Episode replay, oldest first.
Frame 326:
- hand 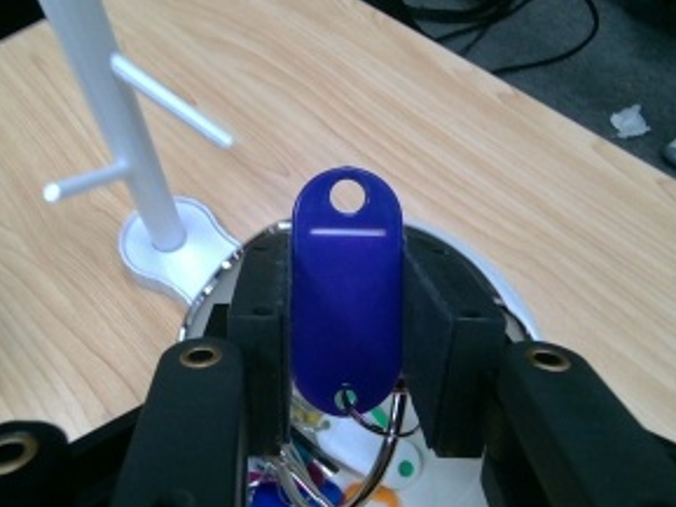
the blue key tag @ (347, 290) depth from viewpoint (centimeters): 10.5
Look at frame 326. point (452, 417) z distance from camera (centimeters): 8.1
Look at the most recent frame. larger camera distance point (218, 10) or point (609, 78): point (609, 78)
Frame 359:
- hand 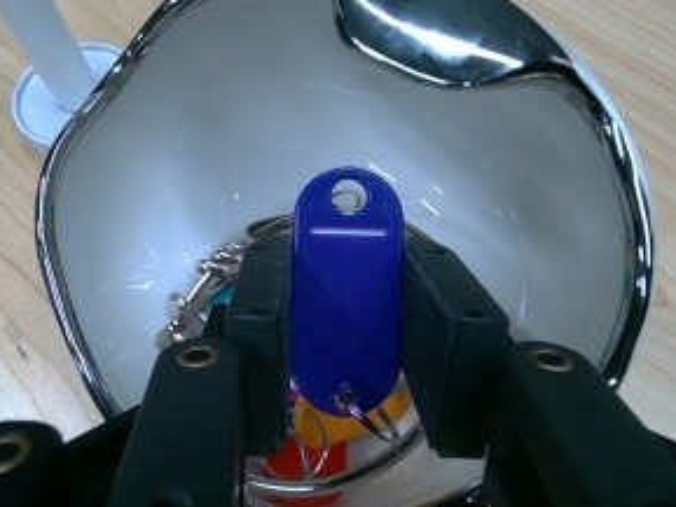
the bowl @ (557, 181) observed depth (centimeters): 11.4
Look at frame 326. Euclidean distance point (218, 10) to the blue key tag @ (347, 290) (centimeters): 39.7
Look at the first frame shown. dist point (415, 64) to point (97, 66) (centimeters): 26.8
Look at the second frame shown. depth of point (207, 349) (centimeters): 7.2
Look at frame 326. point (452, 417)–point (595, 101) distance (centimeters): 141.5
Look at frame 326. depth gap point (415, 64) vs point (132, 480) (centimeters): 34.4
